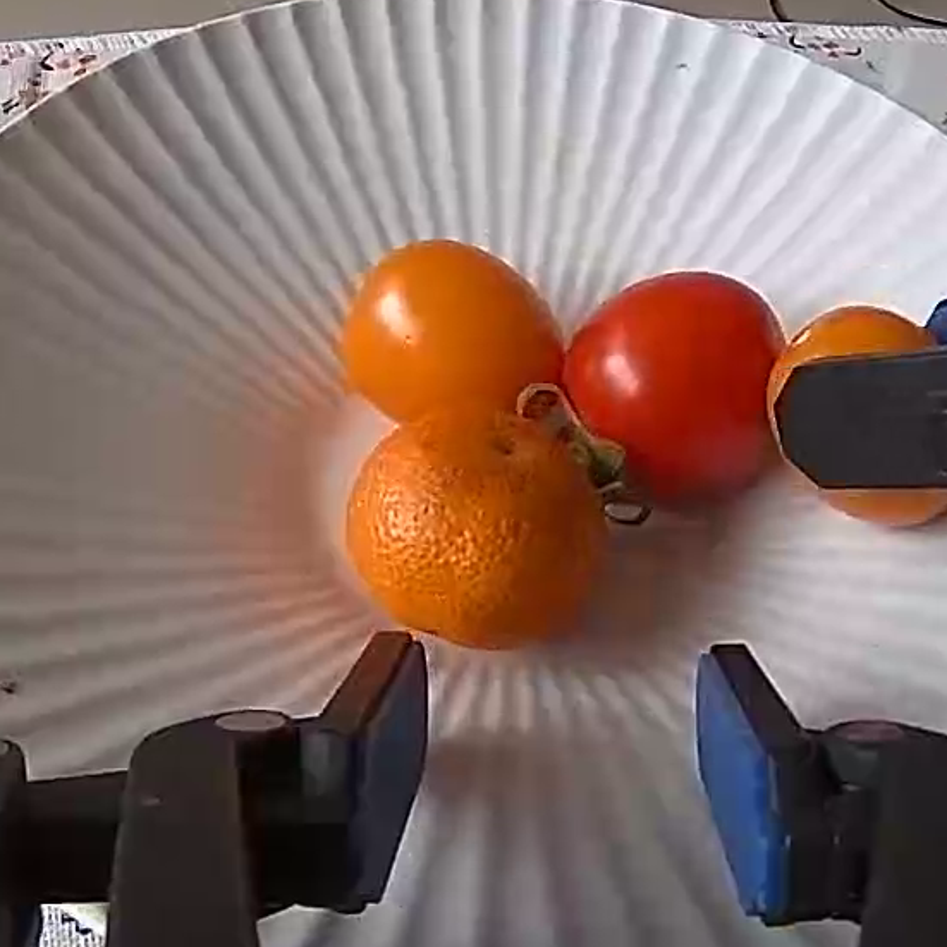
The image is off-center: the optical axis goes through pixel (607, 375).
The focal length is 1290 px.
Where would the mandarin be in the camera's coordinate system (x forward, y right, z down)? Give x, y, z in inches. Answer: [6.7, -0.4, 0.8]
